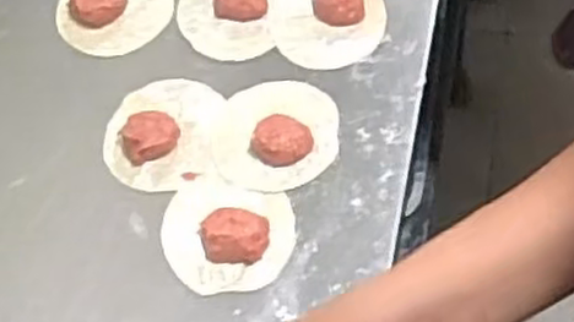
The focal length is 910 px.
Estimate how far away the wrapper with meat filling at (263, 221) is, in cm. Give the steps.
Endpoints: (160, 236), (297, 236)
Actual size: about 8.6 cm
Size in the image = 297 - 160 = 137 px
Distance = focal length * actual size / size in the image = 910 * 8.6 / 137 = 57.1 cm
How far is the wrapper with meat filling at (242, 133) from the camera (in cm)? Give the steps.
Endpoints: (209, 138), (339, 138)
Actual size: about 8.7 cm
Size in the image = 339 - 209 = 130 px
Distance = focal length * actual size / size in the image = 910 * 8.7 / 130 = 60.9 cm
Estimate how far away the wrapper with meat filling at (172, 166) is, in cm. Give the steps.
Endpoints: (104, 137), (210, 137)
Actual size: about 7.2 cm
Size in the image = 210 - 104 = 106 px
Distance = focal length * actual size / size in the image = 910 * 7.2 / 106 = 61.8 cm
